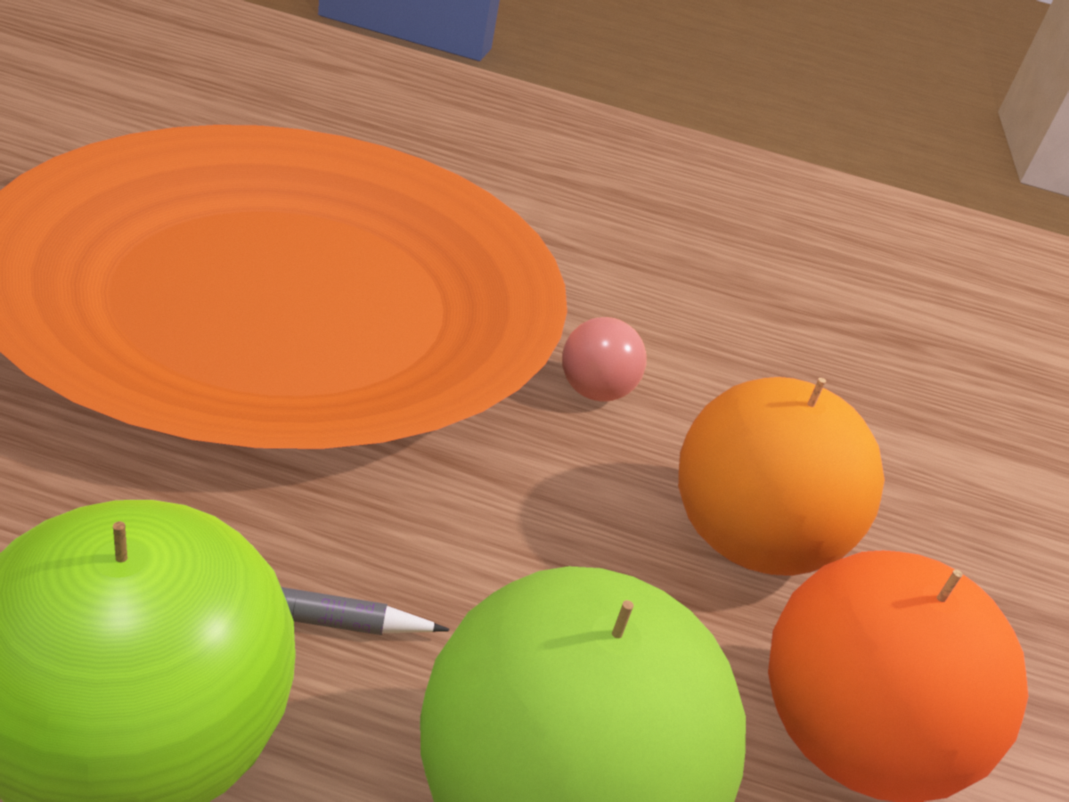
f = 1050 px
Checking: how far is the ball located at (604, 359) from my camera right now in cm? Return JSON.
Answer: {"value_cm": 40.0}
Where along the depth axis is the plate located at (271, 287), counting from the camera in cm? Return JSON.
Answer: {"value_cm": 43.4}
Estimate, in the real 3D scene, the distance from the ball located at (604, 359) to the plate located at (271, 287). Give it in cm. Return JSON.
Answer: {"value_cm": 14.3}
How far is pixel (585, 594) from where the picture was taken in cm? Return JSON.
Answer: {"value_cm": 24.5}
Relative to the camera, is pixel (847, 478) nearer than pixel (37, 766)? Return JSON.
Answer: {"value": false}
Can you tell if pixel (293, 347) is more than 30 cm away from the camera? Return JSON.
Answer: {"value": true}
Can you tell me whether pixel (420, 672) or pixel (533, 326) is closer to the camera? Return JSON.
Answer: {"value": "pixel (420, 672)"}
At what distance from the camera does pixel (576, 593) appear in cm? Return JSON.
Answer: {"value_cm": 24.5}
